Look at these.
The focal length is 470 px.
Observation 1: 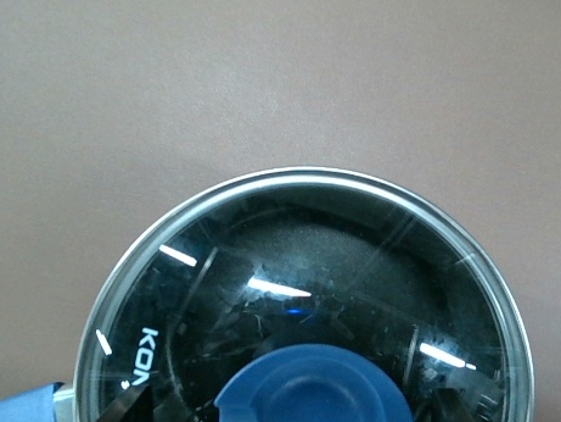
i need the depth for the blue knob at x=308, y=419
Approximately 5.4 inches.
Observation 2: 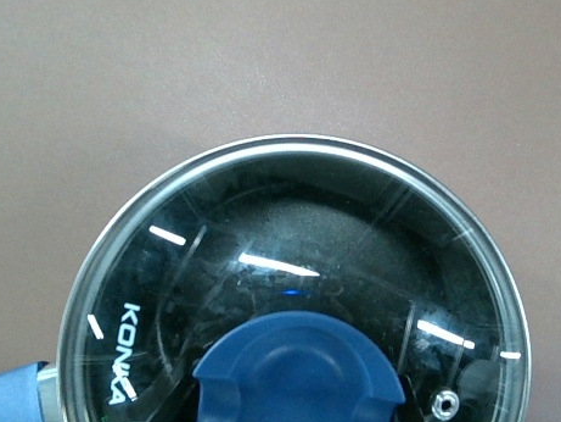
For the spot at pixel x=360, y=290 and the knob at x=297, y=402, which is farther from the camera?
My answer is the spot at pixel x=360, y=290.
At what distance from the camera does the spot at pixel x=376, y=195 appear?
Looks like 6.9 inches.
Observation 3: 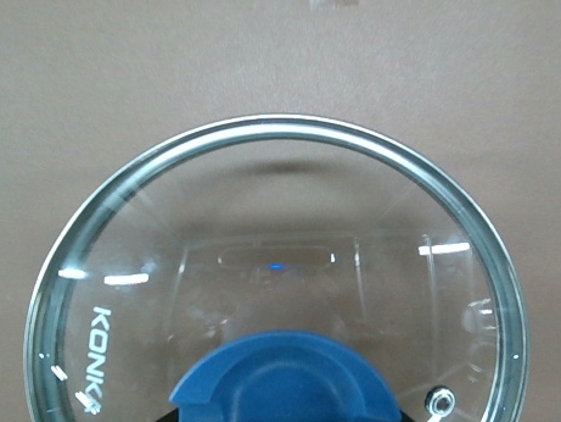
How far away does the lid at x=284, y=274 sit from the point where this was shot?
Looks like 9.3 inches.
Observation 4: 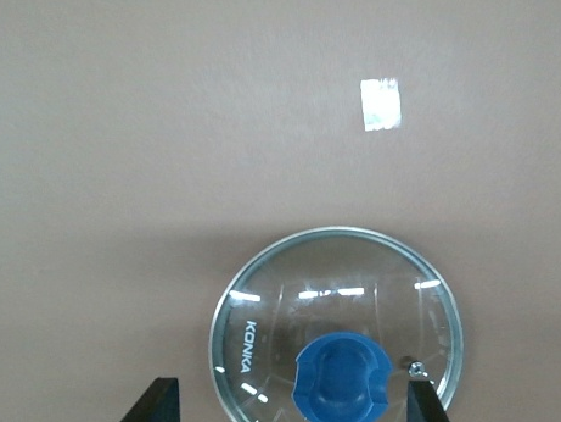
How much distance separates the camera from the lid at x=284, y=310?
I'd estimate 12.6 inches.
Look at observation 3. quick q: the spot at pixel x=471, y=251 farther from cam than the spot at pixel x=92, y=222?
Yep.
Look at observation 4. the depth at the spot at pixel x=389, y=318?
Estimated at 12.4 inches.
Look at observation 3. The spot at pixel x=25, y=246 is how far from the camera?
Estimated at 9.7 inches.
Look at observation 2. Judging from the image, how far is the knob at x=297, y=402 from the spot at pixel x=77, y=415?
I'd say 3.7 inches.
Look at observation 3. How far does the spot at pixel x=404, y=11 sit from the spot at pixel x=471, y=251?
Roughly 4.8 inches.
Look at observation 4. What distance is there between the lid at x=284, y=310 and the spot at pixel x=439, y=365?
Best guess: 4.5 inches.
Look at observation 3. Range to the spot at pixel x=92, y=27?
Depth: 9.2 inches.
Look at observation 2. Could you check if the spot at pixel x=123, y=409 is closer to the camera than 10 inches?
Yep.
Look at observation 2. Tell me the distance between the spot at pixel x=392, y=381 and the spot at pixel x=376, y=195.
2.8 inches or so.
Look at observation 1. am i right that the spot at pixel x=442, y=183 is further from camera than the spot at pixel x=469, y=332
Yep.
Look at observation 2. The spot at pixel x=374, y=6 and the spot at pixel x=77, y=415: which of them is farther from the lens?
The spot at pixel x=374, y=6 is the more distant one.
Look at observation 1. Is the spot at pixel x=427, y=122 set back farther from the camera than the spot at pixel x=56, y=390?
Yep.
